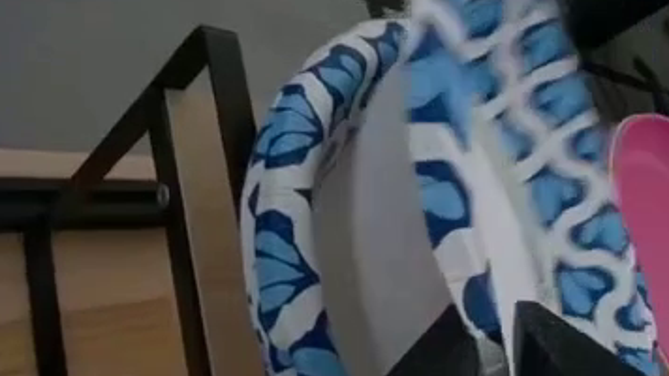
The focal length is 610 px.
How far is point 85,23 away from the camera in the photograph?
131.7 centimetres

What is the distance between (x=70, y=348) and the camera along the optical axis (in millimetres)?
294

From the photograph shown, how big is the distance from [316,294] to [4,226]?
20.8 centimetres

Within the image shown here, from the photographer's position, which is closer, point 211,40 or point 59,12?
point 211,40

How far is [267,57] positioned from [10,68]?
22.58 inches

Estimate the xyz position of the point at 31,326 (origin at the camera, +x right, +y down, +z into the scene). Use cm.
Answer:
(-13.1, 6.1, 29.0)

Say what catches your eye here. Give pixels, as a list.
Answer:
- glossy round blue-patterned plate (498, 128)

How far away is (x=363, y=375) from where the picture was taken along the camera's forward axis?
13.5 centimetres

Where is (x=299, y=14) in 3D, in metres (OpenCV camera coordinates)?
(-0.085, -0.465, 1.711)

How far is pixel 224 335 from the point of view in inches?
7.03

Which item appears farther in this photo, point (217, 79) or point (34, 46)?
point (34, 46)

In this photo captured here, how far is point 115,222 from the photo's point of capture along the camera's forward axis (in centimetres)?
32.4

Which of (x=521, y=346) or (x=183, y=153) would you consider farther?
(x=183, y=153)

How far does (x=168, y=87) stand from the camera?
202 mm

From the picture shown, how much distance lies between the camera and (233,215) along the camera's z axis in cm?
19.3

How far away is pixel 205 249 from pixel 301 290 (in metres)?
0.05

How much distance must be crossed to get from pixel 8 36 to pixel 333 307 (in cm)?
124.4

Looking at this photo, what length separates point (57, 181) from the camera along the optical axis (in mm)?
301
